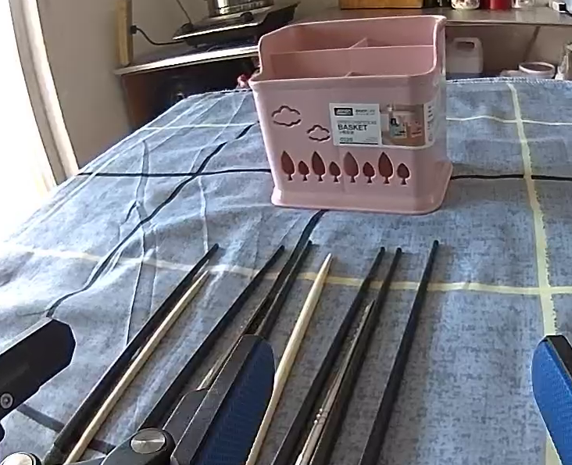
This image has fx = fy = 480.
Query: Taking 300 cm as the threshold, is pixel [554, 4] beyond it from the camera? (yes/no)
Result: No
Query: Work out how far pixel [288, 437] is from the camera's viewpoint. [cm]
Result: 21.3
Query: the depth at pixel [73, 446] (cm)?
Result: 22.7
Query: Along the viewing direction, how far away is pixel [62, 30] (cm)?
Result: 133.5
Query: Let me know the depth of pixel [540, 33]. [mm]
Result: 1420
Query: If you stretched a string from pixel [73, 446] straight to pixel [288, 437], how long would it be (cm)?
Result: 12.3
